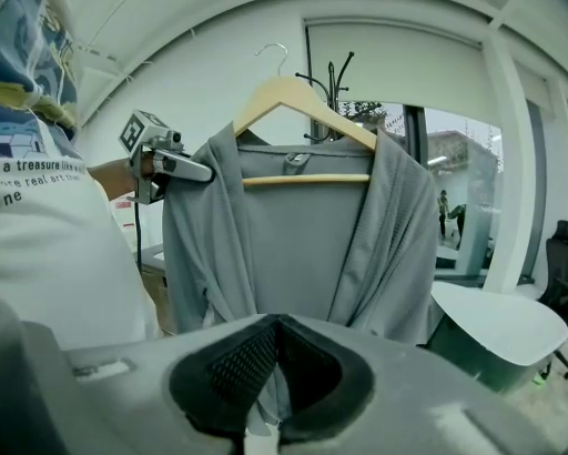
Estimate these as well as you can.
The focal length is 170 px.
### Give me the range from the camera to the spot at pixel 254,235. A rough figure will do.
I'd estimate 259 millimetres.

### Tell me the distance from the viewpoint to the spot at pixel 318,158. A rough figure will do.
That's 244 millimetres.

### Depth to the spot at pixel 285,173, please. A rough figure will do.
About 247 millimetres.

### The spot at pixel 214,82 closer than the spot at pixel 244,181?
No

### What's the distance from my viewpoint to the spot at pixel 170,97? A rough figure will do.
1069 millimetres or so.

### How far does the spot at pixel 394,155 lie from the point of view of this shot? A rough figure will do.
About 217 millimetres from the camera.

